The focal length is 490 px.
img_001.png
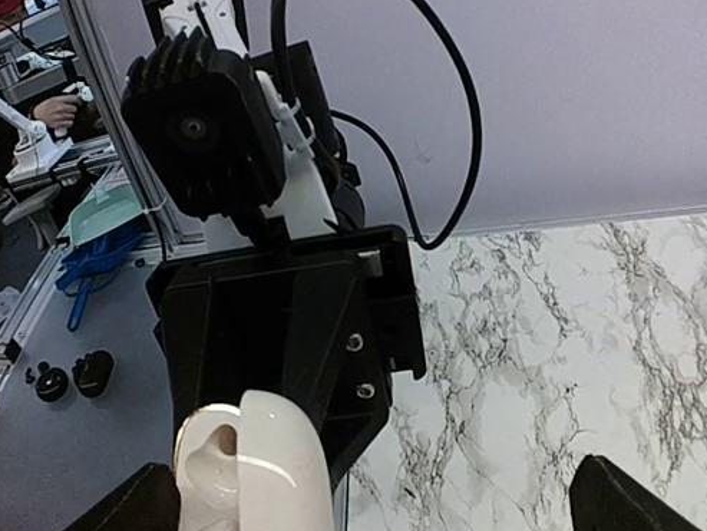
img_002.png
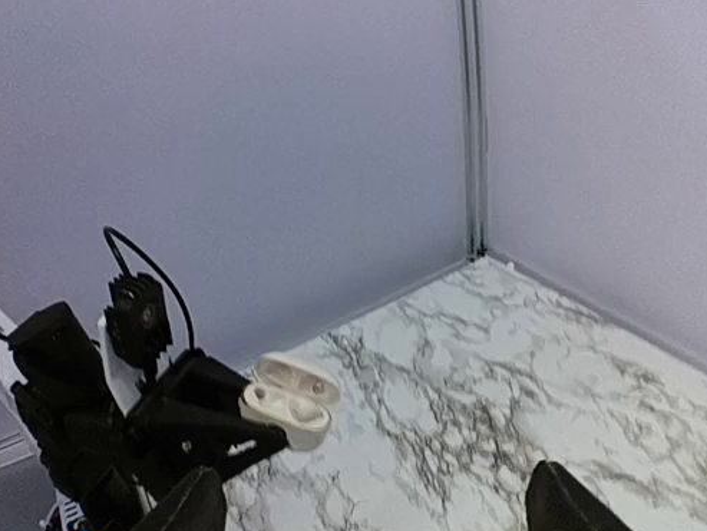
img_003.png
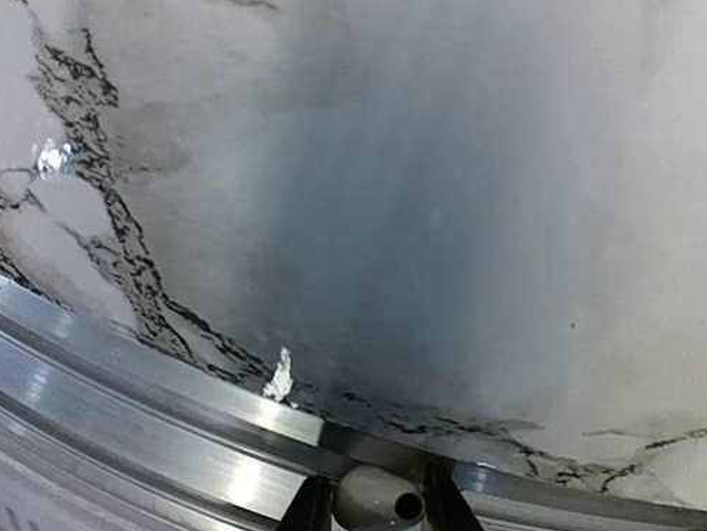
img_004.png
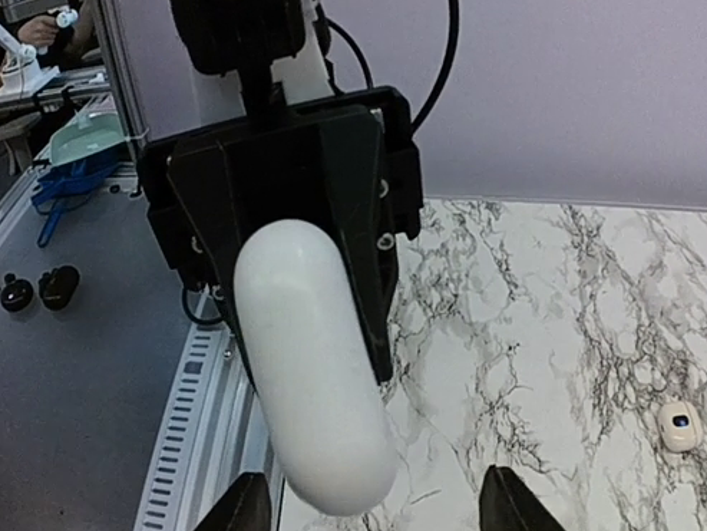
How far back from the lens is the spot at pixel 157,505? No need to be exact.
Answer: 15 inches
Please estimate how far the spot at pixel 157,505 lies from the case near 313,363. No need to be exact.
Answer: 15 inches
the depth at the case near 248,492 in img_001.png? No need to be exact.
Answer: 3 inches
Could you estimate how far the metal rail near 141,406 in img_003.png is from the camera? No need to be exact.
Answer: 4 inches
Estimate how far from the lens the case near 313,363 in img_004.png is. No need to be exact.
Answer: 4 inches
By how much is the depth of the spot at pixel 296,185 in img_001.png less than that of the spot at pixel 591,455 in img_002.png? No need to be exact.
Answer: 13 inches
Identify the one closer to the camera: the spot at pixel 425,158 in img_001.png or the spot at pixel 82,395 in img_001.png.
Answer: the spot at pixel 82,395 in img_001.png
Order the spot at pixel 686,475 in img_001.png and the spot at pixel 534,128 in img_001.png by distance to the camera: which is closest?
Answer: the spot at pixel 686,475 in img_001.png
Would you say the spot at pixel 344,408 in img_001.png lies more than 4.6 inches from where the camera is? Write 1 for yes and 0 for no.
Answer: 1
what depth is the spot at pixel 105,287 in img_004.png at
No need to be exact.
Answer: 22 inches
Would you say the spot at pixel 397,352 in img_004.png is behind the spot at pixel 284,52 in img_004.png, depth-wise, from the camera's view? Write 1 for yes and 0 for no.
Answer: 1
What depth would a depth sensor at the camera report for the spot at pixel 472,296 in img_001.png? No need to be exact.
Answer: 22 inches
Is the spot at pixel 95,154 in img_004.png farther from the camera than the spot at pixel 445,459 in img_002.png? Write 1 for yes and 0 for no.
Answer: 1
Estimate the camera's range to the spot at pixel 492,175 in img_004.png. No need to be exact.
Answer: 28 inches
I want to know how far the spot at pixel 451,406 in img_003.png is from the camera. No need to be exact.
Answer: 3 inches
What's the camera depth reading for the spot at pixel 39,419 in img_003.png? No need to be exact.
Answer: 4 inches
